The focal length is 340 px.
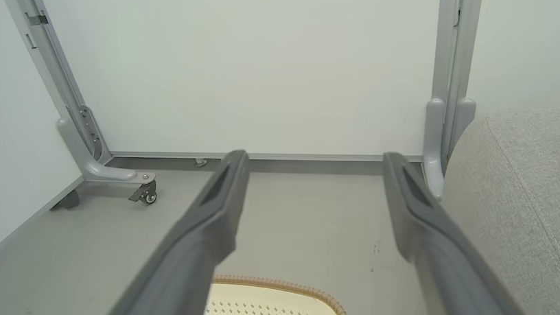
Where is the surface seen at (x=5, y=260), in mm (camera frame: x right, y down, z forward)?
(-672, 251, 861)

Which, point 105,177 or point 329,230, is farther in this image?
point 105,177

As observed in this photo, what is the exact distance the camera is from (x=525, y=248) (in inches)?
11.92

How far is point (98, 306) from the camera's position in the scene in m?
0.704

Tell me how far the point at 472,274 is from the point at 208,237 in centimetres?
5.9

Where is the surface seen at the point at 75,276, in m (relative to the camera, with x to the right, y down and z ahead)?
(-0.452, 0.264, 0.783)

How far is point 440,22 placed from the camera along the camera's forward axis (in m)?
0.662

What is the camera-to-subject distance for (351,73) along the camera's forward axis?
2.515ft

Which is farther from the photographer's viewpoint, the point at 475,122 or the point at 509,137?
the point at 475,122

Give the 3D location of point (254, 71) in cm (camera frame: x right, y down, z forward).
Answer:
(-6.4, -21.1, 82.2)

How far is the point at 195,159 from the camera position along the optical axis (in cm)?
107.3

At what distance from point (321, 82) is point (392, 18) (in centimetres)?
21.5

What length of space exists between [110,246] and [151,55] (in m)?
0.480

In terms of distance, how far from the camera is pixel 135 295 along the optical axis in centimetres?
6.8

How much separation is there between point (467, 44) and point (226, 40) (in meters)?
0.539

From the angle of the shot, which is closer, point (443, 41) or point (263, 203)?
point (443, 41)

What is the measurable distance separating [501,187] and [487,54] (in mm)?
434

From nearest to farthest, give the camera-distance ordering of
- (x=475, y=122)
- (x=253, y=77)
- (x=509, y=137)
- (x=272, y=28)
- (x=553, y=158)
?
(x=553, y=158) < (x=509, y=137) < (x=475, y=122) < (x=272, y=28) < (x=253, y=77)

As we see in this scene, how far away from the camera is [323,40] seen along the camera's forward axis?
740mm

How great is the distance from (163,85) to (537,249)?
86.2cm

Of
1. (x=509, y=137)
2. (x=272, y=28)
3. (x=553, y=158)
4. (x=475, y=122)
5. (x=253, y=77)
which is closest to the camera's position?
(x=553, y=158)

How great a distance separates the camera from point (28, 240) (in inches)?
35.84

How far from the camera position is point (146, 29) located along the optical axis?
0.826 m
